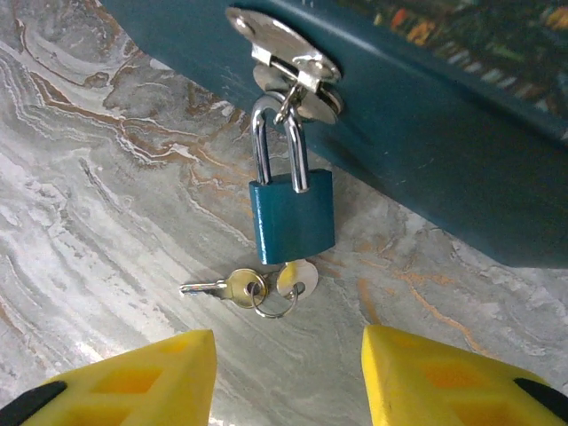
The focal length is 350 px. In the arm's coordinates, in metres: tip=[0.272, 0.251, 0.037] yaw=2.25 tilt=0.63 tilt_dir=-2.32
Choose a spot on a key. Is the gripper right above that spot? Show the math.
Key: at (298, 272)
Spot straight below the gripper: (295, 332)
Gap right in the picture ≈ 0.001 m
Gap up in the picture ≈ 0.019 m
Picture right, in the arm's axes = (cos(yaw), sin(yaw)) = (cos(2.25), sin(2.25)) = (-0.628, 0.778)
Picture up, in the arm's axes = (-sin(yaw), cos(yaw)) = (-0.778, -0.628)
Move = gap right × picture right + gap up × picture up = 0.001 × (-0.628, 0.778) + 0.019 × (-0.778, -0.628) = (-0.015, -0.011) m
New position = tip + move = (0.272, 0.251) + (-0.015, -0.011) = (0.257, 0.240) m
Distance to move = √((-0.015)² + (-0.011)²) = 0.019 m
Lined up (within 0.02 m)? 0.019 < 0.02, so yes
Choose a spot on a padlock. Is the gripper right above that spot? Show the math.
Padlock: at (293, 203)
Spot straight below the gripper: (295, 332)
Gap right in the picture ≈ 0.002 m
Gap up in the picture ≈ 0.039 m
Picture right, in the arm's axes = (cos(yaw), sin(yaw)) = (cos(2.25), sin(2.25)) = (-0.628, 0.778)
Picture up, in the arm's axes = (-sin(yaw), cos(yaw)) = (-0.778, -0.628)
Move = gap right × picture right + gap up × picture up = 0.002 × (-0.628, 0.778) + 0.039 × (-0.778, -0.628) = (-0.032, -0.023) m
New position = tip + move = (0.272, 0.251) + (-0.032, -0.023) = (0.240, 0.228) m
Distance to move = √((-0.032)² + (-0.023)²) = 0.039 m
Lined up (within 0.02 m)? 0.039 ≥ 0.02, so no
